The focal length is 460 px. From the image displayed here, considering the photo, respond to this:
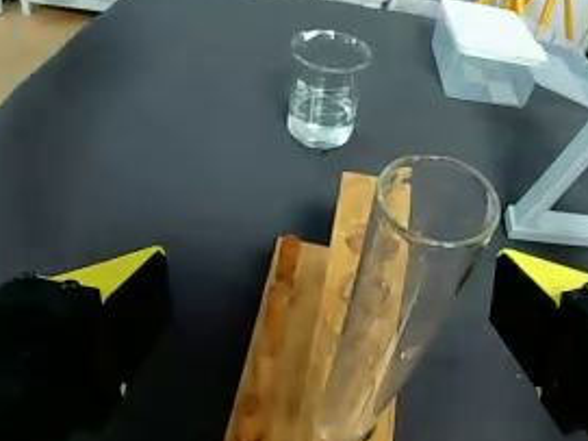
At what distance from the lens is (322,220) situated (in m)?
0.34

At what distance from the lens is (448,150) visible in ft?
1.30

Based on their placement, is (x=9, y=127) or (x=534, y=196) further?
(x=9, y=127)

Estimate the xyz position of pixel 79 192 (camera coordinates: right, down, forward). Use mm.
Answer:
(-166, -13, 329)

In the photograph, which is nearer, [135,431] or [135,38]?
[135,431]

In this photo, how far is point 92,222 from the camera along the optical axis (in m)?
0.31

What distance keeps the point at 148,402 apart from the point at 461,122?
0.37m

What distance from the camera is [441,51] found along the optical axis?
481 mm

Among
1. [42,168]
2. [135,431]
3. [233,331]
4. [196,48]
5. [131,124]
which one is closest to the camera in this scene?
[135,431]

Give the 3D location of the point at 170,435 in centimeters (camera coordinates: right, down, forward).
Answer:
(-6.7, 12.1, 22.6)

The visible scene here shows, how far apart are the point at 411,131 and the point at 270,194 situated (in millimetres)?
155

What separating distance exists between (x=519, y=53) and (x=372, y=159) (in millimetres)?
205

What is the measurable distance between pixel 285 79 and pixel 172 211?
20.2 cm

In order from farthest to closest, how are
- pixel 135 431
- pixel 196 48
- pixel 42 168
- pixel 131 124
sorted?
pixel 196 48
pixel 131 124
pixel 42 168
pixel 135 431

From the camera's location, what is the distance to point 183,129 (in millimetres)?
389

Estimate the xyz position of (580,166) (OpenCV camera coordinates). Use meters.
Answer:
(0.199, -0.027, 0.275)

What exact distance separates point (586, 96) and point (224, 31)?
441 millimetres

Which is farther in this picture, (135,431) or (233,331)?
(233,331)

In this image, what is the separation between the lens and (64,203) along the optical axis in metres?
0.32

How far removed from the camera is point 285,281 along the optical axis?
279mm

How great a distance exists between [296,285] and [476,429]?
13.9 cm

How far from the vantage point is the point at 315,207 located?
34.5 cm

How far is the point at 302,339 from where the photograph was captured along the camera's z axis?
0.25 metres
